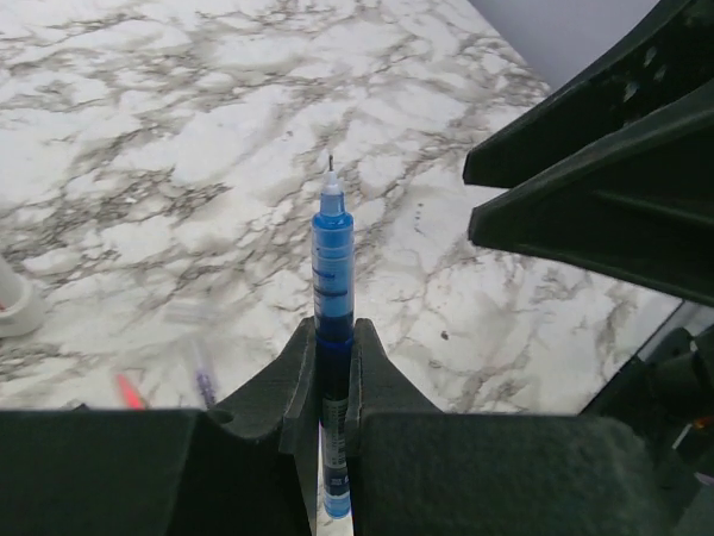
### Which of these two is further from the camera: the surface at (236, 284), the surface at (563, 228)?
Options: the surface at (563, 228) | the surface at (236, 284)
the surface at (236, 284)

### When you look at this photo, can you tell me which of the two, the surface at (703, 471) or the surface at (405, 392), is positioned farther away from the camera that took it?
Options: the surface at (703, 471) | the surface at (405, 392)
the surface at (703, 471)

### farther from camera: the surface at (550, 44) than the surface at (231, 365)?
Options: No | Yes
Yes

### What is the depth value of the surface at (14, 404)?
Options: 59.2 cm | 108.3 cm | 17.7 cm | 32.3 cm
32.3 cm

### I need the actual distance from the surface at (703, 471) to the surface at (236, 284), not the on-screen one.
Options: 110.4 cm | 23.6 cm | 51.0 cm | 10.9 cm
51.0 cm

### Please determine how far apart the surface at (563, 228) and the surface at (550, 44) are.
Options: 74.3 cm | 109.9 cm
74.3 cm

